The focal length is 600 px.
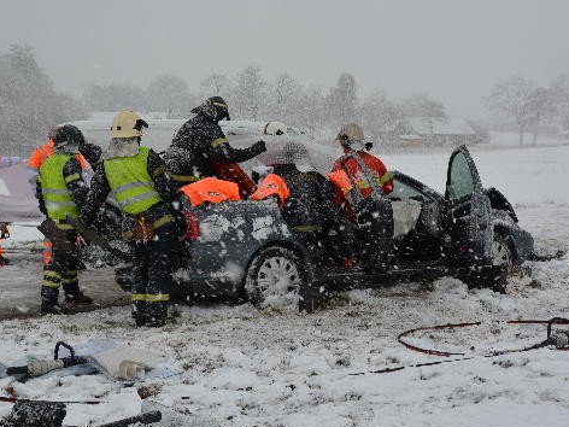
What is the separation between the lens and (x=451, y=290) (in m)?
6.88

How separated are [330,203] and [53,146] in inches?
136

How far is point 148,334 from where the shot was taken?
5.24 m

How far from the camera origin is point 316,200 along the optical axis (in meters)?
6.21

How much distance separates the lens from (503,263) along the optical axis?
23.0 feet

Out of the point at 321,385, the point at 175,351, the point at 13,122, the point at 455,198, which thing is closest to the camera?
the point at 321,385

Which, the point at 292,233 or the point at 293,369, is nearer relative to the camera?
the point at 293,369

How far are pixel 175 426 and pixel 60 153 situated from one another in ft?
13.1

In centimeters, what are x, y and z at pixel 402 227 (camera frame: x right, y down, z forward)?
(129, 15, 662)

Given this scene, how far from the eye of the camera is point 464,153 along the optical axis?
22.2 ft

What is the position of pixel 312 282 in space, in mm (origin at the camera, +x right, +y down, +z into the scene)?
(275, 675, 5917)

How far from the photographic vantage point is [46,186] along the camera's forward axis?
633 cm

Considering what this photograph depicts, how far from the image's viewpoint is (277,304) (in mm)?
5817

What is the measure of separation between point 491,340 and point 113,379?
9.91ft

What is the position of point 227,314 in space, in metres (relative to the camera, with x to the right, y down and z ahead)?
(-0.55, 0.96, 5.77)

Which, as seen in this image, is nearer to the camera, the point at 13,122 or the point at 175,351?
the point at 175,351

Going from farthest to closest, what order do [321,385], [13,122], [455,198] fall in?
1. [13,122]
2. [455,198]
3. [321,385]

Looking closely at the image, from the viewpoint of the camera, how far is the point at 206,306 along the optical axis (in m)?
6.02

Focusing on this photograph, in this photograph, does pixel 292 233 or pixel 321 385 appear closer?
pixel 321 385

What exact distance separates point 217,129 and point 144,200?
1.49m

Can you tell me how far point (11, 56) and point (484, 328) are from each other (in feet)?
225

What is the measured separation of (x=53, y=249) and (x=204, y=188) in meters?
1.79

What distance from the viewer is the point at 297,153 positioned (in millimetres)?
6137
